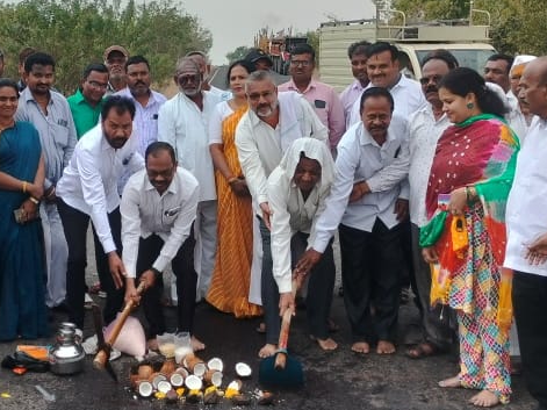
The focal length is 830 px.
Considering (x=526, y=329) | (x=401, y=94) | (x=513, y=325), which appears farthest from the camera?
(x=401, y=94)

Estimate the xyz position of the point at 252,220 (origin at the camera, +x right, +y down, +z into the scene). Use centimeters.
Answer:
(-16, 11, 607)

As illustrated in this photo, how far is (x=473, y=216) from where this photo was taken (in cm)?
488

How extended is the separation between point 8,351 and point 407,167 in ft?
9.52

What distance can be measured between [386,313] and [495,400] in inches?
43.7

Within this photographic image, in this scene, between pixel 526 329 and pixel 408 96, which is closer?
pixel 526 329

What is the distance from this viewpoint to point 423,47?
13010 millimetres

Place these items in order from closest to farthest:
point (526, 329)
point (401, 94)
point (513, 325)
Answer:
1. point (526, 329)
2. point (513, 325)
3. point (401, 94)

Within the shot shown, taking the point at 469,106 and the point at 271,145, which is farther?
the point at 271,145

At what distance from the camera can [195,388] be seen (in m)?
4.66

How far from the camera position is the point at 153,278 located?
528 centimetres

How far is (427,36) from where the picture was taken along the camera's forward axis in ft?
46.2

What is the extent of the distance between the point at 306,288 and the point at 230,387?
4.99 ft

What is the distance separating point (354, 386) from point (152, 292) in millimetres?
1474

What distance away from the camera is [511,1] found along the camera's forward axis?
11.8 m

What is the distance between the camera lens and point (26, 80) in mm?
6302

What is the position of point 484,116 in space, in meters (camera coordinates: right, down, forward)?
(1.16, -0.49, 4.83)

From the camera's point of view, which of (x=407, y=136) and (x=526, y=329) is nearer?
(x=526, y=329)

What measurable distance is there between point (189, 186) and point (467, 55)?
7.71m

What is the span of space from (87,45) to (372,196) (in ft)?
41.6

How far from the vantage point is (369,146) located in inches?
218

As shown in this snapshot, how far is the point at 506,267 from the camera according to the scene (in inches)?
172

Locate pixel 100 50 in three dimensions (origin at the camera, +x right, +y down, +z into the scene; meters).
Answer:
(-3.61, -3.22, 17.08)
